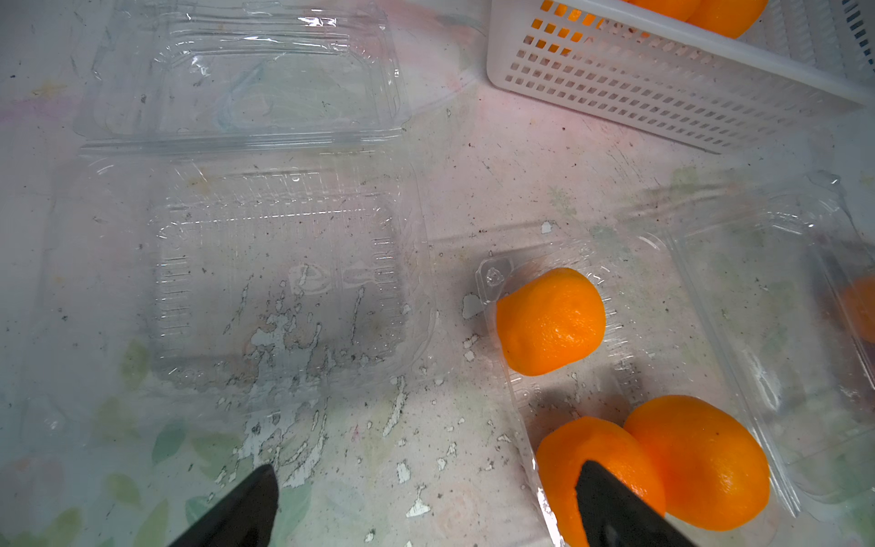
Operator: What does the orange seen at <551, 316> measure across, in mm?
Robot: 68 millimetres
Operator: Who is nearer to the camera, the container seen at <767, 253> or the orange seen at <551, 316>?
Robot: It looks like the orange is nearer.
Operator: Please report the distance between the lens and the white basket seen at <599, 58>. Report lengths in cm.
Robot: Looks like 24.7 centimetres.
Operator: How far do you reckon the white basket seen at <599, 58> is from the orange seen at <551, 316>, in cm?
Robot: Somewhere around 21.0 centimetres.
